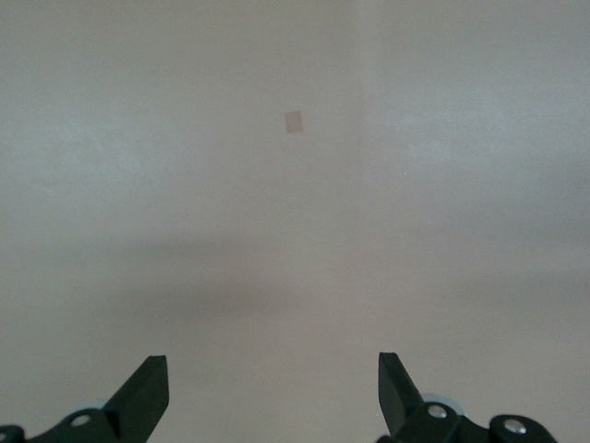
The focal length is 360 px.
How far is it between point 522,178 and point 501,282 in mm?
154

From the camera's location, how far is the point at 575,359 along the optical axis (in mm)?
534

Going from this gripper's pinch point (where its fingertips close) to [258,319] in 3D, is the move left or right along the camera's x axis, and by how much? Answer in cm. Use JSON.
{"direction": "left", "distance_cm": 5.0}

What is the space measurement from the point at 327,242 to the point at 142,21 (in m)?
0.413

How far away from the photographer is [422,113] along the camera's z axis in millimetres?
503

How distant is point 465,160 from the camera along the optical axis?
19.98 inches

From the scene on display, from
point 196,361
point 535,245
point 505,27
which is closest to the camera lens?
point 505,27

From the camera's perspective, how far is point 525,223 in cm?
51.4

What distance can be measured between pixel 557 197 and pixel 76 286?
28.93 inches

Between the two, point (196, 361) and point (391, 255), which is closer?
point (391, 255)

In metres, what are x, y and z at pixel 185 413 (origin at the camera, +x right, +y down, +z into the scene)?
(-0.182, 0.303, 0.574)

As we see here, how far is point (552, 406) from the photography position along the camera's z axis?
1.785ft

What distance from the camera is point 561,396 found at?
541 mm

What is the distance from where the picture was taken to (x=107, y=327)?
56.3 centimetres

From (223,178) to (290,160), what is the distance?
103mm

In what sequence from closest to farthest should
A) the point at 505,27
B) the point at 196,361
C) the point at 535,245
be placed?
1. the point at 505,27
2. the point at 535,245
3. the point at 196,361

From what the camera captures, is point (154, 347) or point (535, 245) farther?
point (154, 347)

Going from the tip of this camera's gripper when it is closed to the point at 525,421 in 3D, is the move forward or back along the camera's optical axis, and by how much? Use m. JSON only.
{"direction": "back", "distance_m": 0.070}

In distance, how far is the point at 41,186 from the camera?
21.27 inches

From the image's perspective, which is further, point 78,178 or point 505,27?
point 78,178

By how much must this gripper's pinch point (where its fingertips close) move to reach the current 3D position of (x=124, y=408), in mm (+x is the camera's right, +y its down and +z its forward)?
(-46, -3, -50)

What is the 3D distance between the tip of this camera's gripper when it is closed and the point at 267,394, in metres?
0.452

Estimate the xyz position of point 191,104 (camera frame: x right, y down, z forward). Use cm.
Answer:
(-15.5, -17.5, 51.6)

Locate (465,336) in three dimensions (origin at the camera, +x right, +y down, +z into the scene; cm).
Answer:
(25.3, 16.8, 53.8)

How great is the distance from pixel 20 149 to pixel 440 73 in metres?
0.626

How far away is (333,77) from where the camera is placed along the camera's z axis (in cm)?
50.3

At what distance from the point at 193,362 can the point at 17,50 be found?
0.532 meters
